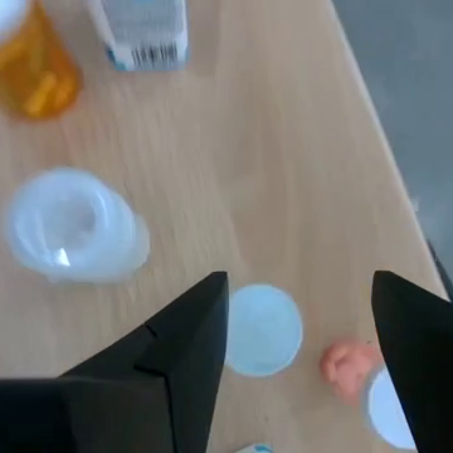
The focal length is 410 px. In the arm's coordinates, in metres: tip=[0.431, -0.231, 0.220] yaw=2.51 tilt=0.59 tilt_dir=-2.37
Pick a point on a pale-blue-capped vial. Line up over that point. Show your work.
Pale-blue-capped vial: at (263, 330)
Going straight down, the gripper lands at: (300, 299)
Gap right in the picture ≈ -0.011 m
Gap up in the picture ≈ -0.009 m
Picture right, in the arm's axes = (cos(yaw), sin(yaw)) = (cos(2.51), sin(2.51)) = (-0.807, 0.590)
Picture up, in the arm's axes = (-sin(yaw), cos(yaw)) = (-0.590, -0.807)
Move = gap right × picture right + gap up × picture up = -0.011 × (-0.807, 0.590) + (-0.009) × (-0.590, -0.807) = (0.014, 0.001) m
Goal = tip + move = (0.431, -0.231) + (0.014, 0.001) = (0.445, -0.230) m
Length of the move = √(0.014² + 0.001²) = 0.014 m
Lined up already (within 0.02 m)? 0.014 < 0.02, so yes
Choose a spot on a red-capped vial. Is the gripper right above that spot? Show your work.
Red-capped vial: at (344, 365)
Going straight down, the gripper lands at: (300, 299)
Gap right in the picture ≈ 0.028 m
Gap up in the picture ≈ -0.024 m
Picture right, in the arm's axes = (cos(yaw), sin(yaw)) = (cos(2.51), sin(2.51)) = (-0.807, 0.590)
Picture up, in the arm's axes = (-sin(yaw), cos(yaw)) = (-0.590, -0.807)
Move = gap right × picture right + gap up × picture up = 0.028 × (-0.807, 0.590) + (-0.024) × (-0.590, -0.807) = (-0.008, 0.036) m
Goal = tip + move = (0.431, -0.231) + (-0.008, 0.036) = (0.423, -0.195) m
Length of the move = √((-0.008)² + 0.036²) = 0.037 m
Lined up (within 0.02 m)? 0.037 ≥ 0.02, so no
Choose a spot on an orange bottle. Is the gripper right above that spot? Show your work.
Orange bottle: at (22, 66)
Going straight down, the gripper lands at: (300, 299)
Gap right in the picture ≈ -0.099 m
Gap up in the picture ≈ 0.084 m
Picture right, in the arm's axes = (cos(yaw), sin(yaw)) = (cos(2.51), sin(2.51)) = (-0.807, 0.590)
Picture up, in the arm's axes = (-sin(yaw), cos(yaw)) = (-0.590, -0.807)
Move = gap right × picture right + gap up × picture up = -0.099 × (-0.807, 0.590) + 0.084 × (-0.590, -0.807) = (0.030, -0.126) m
Goal = tip + move = (0.431, -0.231) + (0.030, -0.126) = (0.461, -0.357) m
Length of the move = √(0.030² + (-0.126)²) = 0.130 m
Lined up (within 0.02 m)? 0.130 ≥ 0.02, so no
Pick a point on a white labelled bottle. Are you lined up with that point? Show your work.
White labelled bottle: at (141, 30)
Going straight down, the gripper lands at: (300, 299)
Gap right in the picture ≈ -0.060 m
Gap up in the picture ≈ 0.109 m
Picture right, in the arm's axes = (cos(yaw), sin(yaw)) = (cos(2.51), sin(2.51)) = (-0.807, 0.590)
Picture up, in the arm's axes = (-sin(yaw), cos(yaw)) = (-0.590, -0.807)
Move = gap right × picture right + gap up × picture up = -0.060 × (-0.807, 0.590) + 0.109 × (-0.590, -0.807) = (-0.016, -0.123) m
Goal = tip + move = (0.431, -0.231) + (-0.016, -0.123) = (0.415, -0.354) m
Length of the move = √((-0.016)² + (-0.123)²) = 0.124 m
Lined up (within 0.02 m)? 0.124 ≥ 0.02, so no
